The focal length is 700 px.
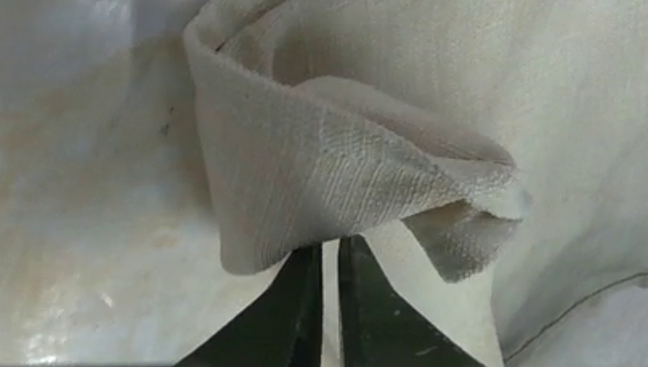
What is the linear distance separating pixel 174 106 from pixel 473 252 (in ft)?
0.238

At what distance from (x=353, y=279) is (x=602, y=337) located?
0.349m

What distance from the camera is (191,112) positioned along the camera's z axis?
0.145m

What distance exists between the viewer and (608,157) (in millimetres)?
275

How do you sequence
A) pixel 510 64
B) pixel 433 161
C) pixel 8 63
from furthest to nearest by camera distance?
pixel 510 64
pixel 433 161
pixel 8 63

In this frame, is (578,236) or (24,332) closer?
(24,332)

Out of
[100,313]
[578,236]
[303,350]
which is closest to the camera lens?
[303,350]

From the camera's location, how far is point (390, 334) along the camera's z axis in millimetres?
91

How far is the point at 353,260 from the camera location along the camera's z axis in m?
0.125

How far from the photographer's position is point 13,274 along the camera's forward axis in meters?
0.140

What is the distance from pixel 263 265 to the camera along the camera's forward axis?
14.0 cm

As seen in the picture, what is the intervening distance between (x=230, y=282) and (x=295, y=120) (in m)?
0.068

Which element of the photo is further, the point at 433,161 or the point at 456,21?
the point at 456,21

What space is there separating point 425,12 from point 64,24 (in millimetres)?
84

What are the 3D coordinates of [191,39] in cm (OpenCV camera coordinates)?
(-2.5, -2.7, 13.0)

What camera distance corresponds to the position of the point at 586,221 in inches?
11.69

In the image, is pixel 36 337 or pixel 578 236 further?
pixel 578 236

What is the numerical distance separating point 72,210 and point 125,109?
24 mm

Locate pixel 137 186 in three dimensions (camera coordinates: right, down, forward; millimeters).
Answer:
(-39, 1, 146)

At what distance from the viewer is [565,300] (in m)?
0.333

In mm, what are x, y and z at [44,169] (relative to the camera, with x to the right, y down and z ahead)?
(-53, -3, 131)

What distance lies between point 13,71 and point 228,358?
0.067 meters

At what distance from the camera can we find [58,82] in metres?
0.124
